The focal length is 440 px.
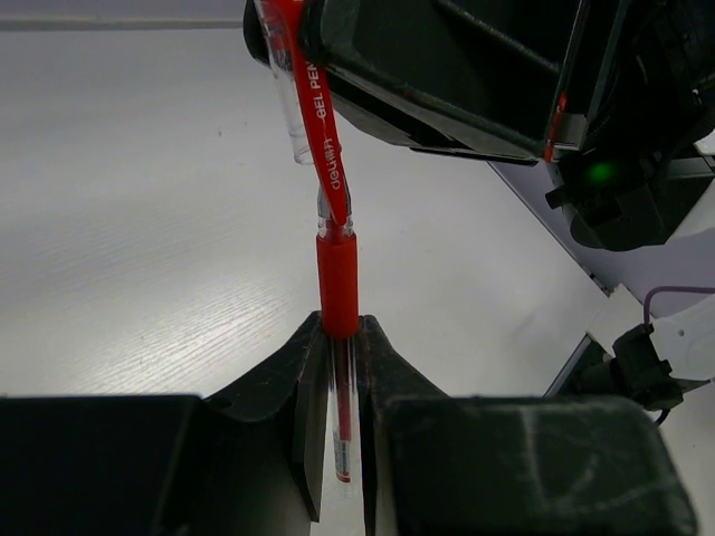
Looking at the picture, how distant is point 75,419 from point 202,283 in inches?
16.25

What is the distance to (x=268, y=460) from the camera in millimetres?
57

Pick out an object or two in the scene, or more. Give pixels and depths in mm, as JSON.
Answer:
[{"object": "thin red pen", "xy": [337, 285], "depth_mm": 116}]

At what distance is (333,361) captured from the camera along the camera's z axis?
0.426 feet

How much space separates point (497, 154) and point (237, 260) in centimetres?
36.6

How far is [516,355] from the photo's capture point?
1.888ft

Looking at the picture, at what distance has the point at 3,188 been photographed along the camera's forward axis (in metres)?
0.384

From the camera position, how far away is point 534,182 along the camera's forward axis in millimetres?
818

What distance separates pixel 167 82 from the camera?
543 mm

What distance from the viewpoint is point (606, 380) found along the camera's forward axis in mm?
548

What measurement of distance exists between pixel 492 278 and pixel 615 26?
0.527m

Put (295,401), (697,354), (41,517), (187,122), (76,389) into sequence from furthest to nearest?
1. (187,122)
2. (697,354)
3. (76,389)
4. (295,401)
5. (41,517)

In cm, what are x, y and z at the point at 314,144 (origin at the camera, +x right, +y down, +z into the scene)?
(-1.0, -2.8, 9.6)

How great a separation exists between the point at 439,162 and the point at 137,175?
46.9cm

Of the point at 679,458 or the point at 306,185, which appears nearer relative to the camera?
the point at 306,185

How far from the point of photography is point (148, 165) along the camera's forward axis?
466 mm

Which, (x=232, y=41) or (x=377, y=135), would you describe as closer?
(x=377, y=135)

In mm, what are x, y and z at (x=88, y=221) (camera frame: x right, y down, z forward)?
(-253, -49, 404)
